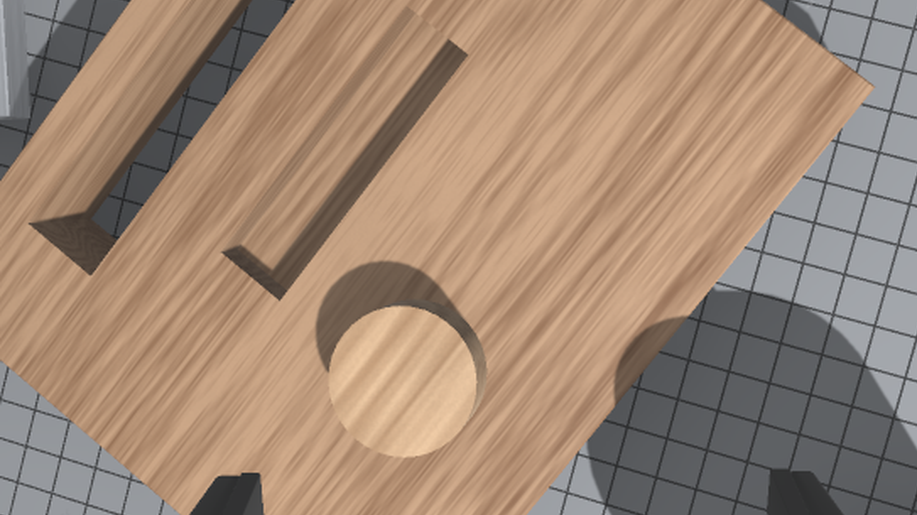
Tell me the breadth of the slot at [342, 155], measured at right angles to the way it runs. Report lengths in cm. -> 2.0 cm
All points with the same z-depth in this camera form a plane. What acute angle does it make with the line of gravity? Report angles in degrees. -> 78°
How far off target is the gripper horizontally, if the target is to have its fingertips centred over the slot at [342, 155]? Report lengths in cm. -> 7.7 cm
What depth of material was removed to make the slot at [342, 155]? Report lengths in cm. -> 1.0 cm
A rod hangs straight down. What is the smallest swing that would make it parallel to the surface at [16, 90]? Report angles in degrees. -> 1°
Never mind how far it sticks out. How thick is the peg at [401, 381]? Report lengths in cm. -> 3.6 cm
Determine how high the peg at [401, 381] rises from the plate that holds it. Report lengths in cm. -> 1.4 cm
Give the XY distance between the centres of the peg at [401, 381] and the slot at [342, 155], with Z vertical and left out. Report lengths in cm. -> 5.7 cm
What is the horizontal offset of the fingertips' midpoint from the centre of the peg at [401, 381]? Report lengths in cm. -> 4.7 cm
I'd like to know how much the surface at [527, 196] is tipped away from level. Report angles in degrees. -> 0°
